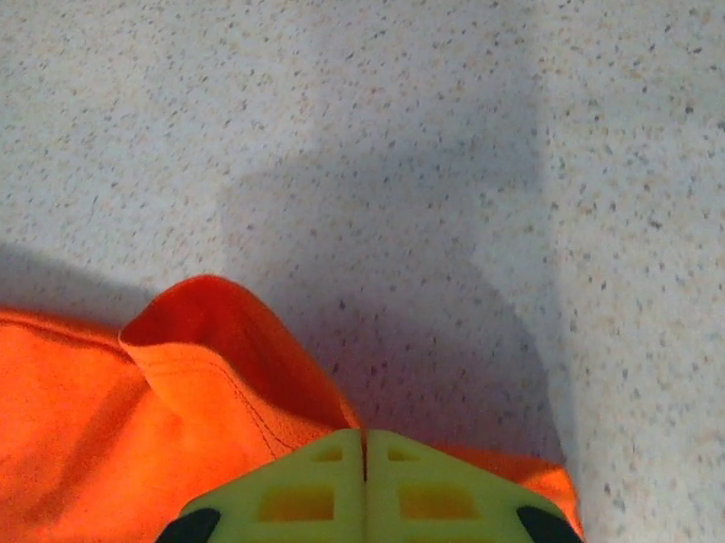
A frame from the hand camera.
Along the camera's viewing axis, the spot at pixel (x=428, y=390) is 0.227 m out.
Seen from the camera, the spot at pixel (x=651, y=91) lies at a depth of 0.205 m.
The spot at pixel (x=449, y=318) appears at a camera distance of 0.227 m.
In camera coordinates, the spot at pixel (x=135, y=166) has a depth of 0.304 m.
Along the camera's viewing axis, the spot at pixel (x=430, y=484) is 0.071 m out.
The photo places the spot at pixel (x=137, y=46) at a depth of 0.313 m.
